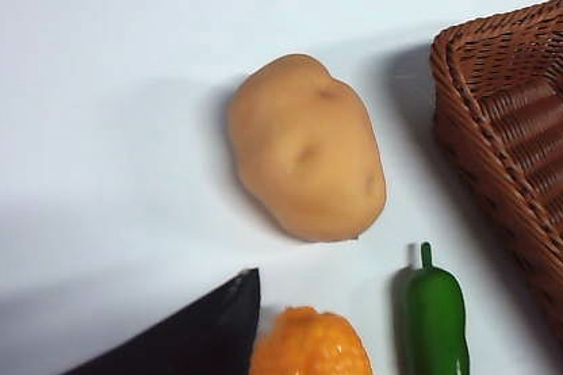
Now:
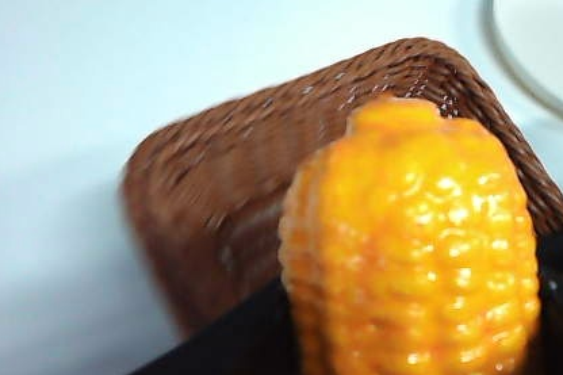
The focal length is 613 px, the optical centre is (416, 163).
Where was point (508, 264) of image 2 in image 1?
moved
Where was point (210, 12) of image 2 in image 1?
out of view
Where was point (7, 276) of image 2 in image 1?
[157, 88]
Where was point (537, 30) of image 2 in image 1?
out of view
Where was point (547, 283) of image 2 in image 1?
on the gripper
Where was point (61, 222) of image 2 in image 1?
[205, 47]
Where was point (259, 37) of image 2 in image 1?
out of view
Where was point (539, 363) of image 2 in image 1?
on the gripper
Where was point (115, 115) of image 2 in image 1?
out of view
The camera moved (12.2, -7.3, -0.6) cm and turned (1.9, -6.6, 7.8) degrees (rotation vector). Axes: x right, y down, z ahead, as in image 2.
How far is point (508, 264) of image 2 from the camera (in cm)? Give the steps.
Match in image 1: it moved, so can't triangulate
Depth by eye ≈ 10.4 cm
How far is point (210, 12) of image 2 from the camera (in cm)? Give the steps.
Match in image 1: out of view, so can't triangulate
Depth by eye ≈ 48.3 cm
